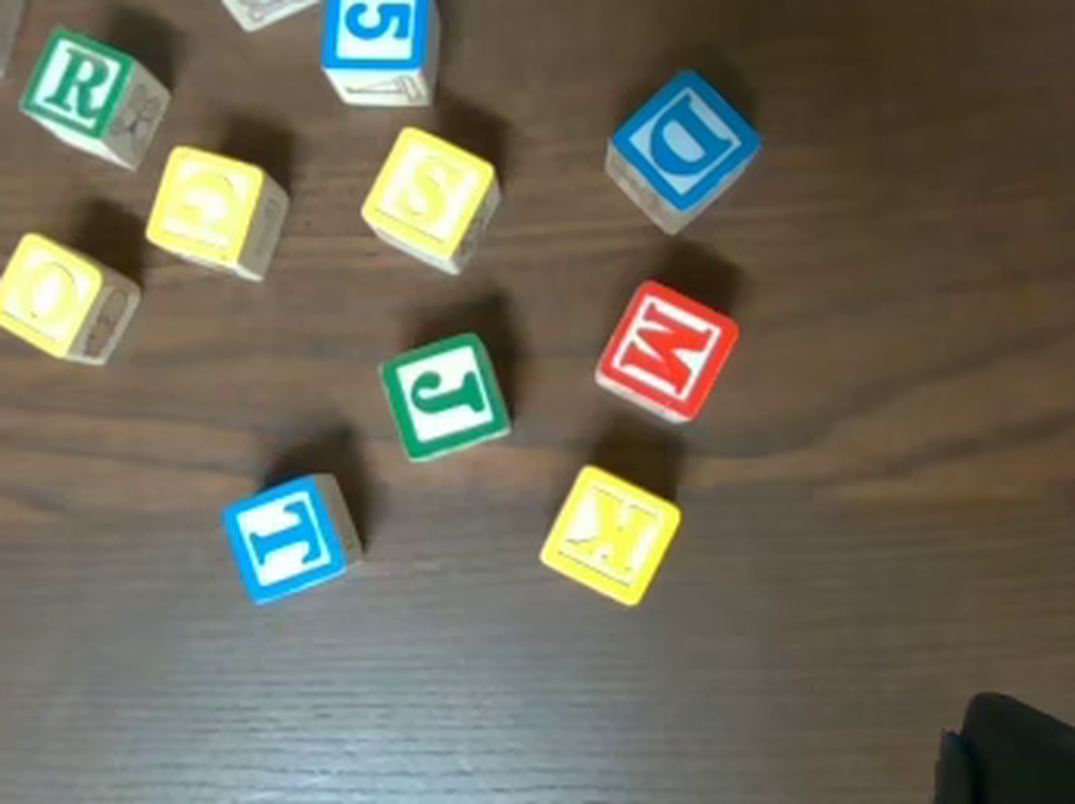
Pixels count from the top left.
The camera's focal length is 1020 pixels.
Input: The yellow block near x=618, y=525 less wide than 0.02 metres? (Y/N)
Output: N
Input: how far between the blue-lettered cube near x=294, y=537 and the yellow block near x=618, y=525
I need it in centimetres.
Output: about 9 centimetres
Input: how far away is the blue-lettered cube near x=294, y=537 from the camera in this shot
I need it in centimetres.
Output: about 30 centimetres
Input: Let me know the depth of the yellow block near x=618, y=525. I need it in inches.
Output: about 11 inches
